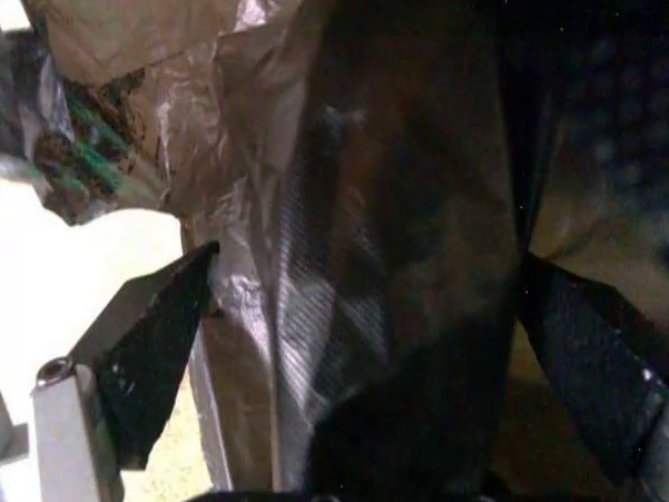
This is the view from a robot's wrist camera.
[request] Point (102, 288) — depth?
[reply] 30.2 centimeters from the camera.
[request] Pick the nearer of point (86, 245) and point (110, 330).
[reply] Point (110, 330) is closer.
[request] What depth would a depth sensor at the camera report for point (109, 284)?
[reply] It's roughly 30.4 centimeters from the lens.
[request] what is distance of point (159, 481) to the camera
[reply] 29.0 centimeters or so.
